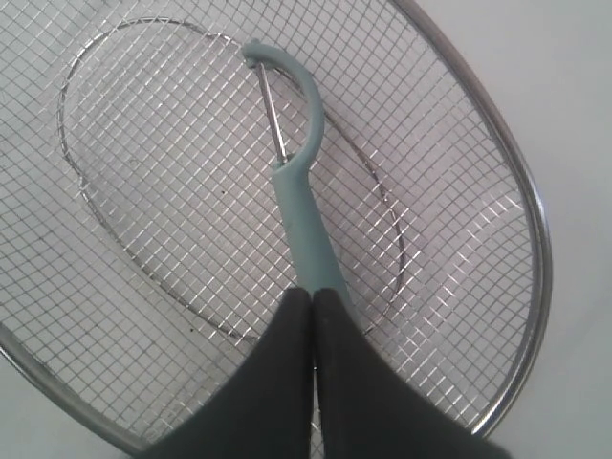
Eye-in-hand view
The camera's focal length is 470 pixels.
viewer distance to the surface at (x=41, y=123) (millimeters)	255
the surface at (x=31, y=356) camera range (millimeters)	194
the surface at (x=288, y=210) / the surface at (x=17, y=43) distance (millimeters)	168
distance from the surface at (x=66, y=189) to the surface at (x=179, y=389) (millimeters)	122
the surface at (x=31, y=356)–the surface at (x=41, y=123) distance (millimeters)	126
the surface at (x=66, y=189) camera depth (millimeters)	254
